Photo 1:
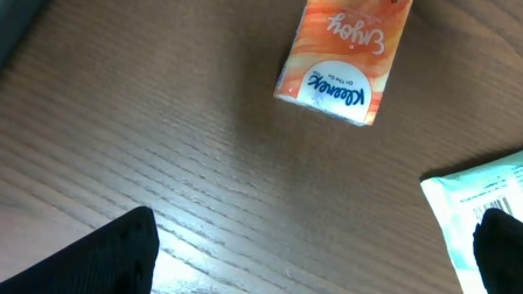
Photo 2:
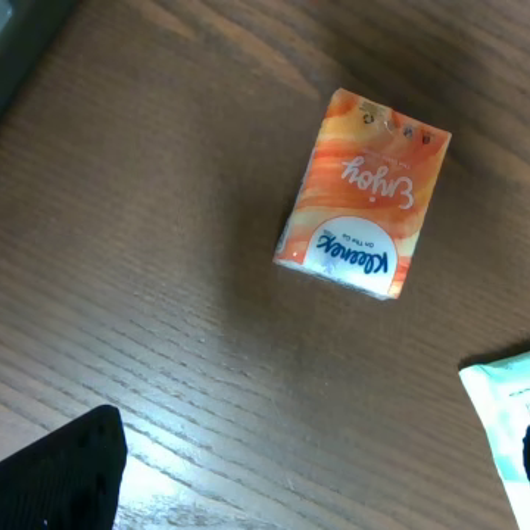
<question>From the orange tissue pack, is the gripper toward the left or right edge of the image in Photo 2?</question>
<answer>left</answer>
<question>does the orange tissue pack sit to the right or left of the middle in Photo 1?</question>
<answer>right</answer>
